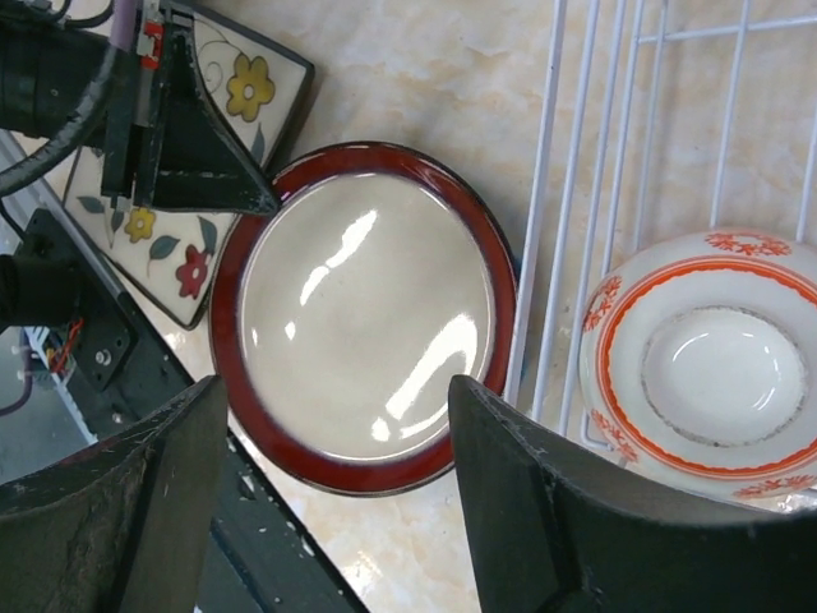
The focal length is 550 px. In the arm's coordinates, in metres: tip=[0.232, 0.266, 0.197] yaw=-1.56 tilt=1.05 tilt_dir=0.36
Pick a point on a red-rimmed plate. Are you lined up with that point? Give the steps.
Red-rimmed plate: pixel (361, 309)
Where the gripper would land if it went straight down: (511, 373)
Error right in the picture ≈ -0.082 m
Error up in the picture ≈ 0.037 m
Picture right, in the arm's axes = (cos(yaw), sin(yaw)) = (cos(-1.56), sin(-1.56)) = (0.011, -1.000)
Picture up, in the arm's axes = (-sin(yaw), cos(yaw)) = (1.000, 0.011)
Move = error right × picture right + error up × picture up = -0.082 × (0.011, -1.000) + 0.037 × (1.000, 0.011) = (0.036, 0.082) m
Goal = tip + move = (0.232, 0.266) + (0.036, 0.082) = (0.268, 0.348) m
Distance to move = √(0.036² + 0.082²) = 0.090 m
Lined up (within 0.02 m)? 0.090 ≥ 0.02, so no
